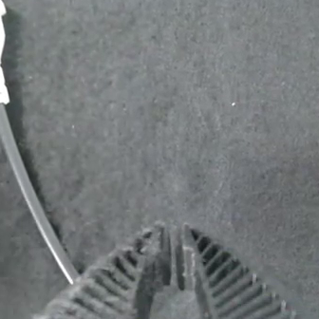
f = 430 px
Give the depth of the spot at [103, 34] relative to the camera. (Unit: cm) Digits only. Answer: 16.6
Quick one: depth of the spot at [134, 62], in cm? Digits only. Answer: 16.4
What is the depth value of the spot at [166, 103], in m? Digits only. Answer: 0.161
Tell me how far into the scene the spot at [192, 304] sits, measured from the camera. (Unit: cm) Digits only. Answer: 15.7
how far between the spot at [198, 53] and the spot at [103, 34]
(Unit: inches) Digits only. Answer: 1.4
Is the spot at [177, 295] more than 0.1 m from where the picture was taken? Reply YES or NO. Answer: YES
